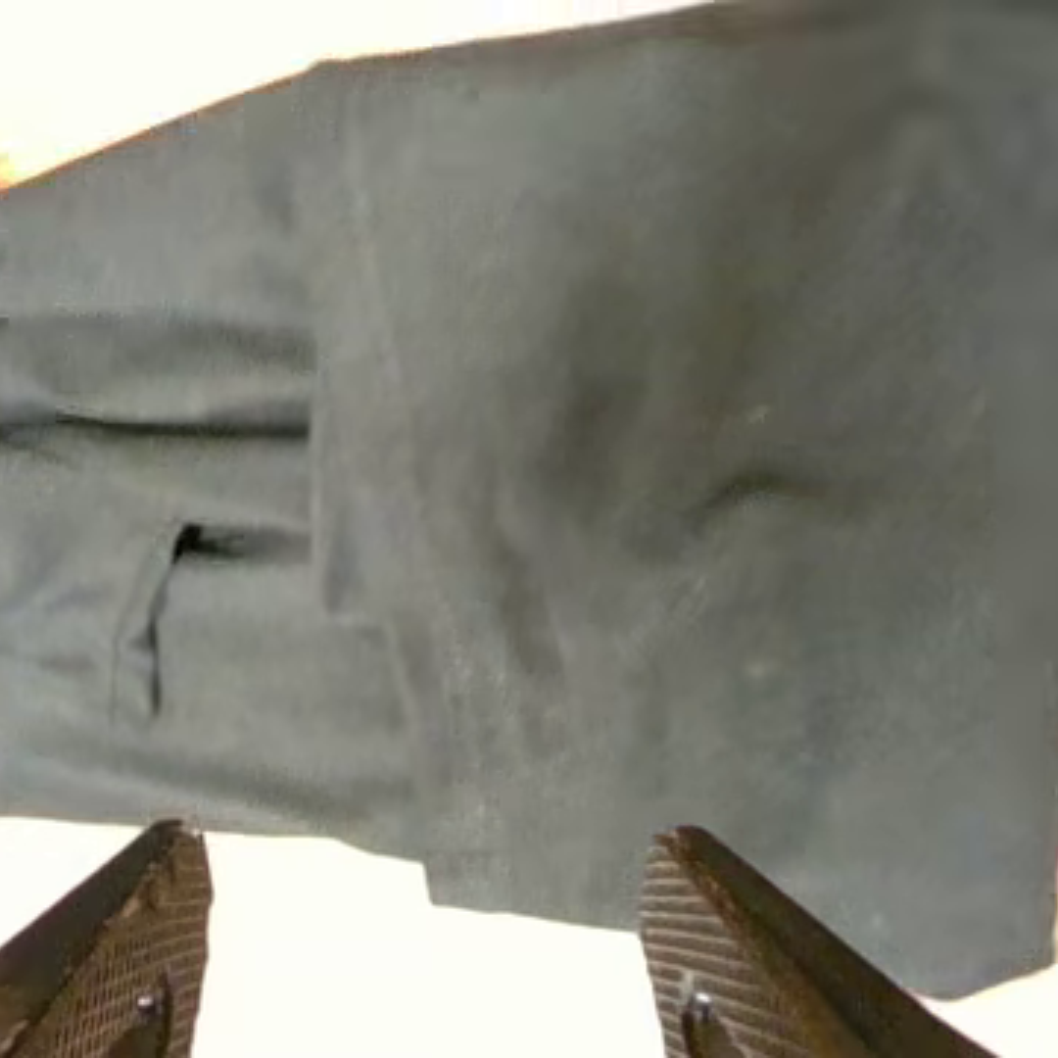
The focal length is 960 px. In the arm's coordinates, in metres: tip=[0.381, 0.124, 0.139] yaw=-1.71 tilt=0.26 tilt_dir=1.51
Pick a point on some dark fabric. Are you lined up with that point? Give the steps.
Dark fabric: pixel (442, 471)
Going straight down, the gripper lands at: (586, 413)
Gap right in the picture ≈ -0.034 m
Gap up in the picture ≈ -0.018 m
Picture right, in the arm's axes = (cos(yaw), sin(yaw)) = (cos(-1.71), sin(-1.71)) = (-0.139, -0.990)
Picture up, in the arm's axes = (-sin(yaw), cos(yaw)) = (0.990, -0.139)
Move = gap right × picture right + gap up × picture up = -0.034 × (-0.139, -0.990) + (-0.018) × (0.990, -0.139) = (-0.013, 0.036) m
Target = tip + move = (0.381, 0.124) + (-0.013, 0.036) = (0.368, 0.160) m
Length of the move = √((-0.013)² + 0.036²) = 0.038 m
Lined up (within 0.02 m)? 0.038 ≥ 0.02, so no
